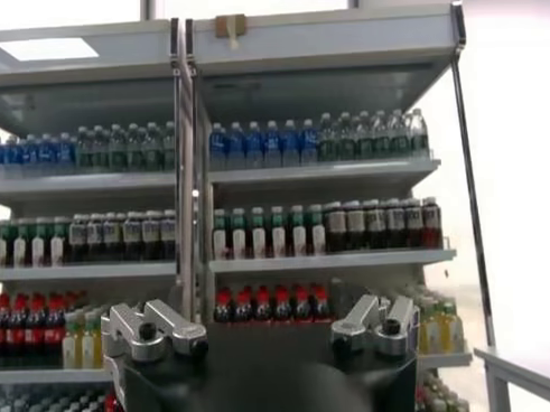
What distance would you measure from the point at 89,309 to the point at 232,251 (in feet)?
1.970

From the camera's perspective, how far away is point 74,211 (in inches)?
65.67

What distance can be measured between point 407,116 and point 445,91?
2.019 ft

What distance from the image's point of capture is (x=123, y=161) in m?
1.436

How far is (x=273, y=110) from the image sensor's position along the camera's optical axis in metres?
1.717

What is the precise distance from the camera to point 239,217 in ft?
4.549

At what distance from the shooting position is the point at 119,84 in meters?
1.399

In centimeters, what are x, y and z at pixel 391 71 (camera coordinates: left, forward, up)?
(-44.3, 145.7, 51.5)

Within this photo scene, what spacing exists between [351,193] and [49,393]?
1510 millimetres

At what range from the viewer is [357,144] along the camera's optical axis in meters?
1.462

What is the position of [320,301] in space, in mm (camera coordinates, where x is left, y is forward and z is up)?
(-161, 1332, -340)

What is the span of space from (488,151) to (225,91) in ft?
4.532

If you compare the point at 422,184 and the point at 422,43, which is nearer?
the point at 422,43

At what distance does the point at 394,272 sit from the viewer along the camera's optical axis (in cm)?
167.6

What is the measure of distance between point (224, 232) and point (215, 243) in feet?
0.174

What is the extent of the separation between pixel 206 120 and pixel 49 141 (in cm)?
64.9

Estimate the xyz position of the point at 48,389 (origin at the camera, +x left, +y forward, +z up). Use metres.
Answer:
(0.919, 1.429, -0.744)

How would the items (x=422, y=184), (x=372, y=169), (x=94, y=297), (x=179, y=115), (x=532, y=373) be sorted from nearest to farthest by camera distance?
(x=532, y=373) → (x=179, y=115) → (x=372, y=169) → (x=94, y=297) → (x=422, y=184)

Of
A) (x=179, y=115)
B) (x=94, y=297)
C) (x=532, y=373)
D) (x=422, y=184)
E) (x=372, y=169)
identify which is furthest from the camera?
(x=422, y=184)

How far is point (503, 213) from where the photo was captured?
192.9 cm

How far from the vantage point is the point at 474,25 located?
2.082m

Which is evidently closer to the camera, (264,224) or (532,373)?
(532,373)

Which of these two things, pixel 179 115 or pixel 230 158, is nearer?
pixel 179 115
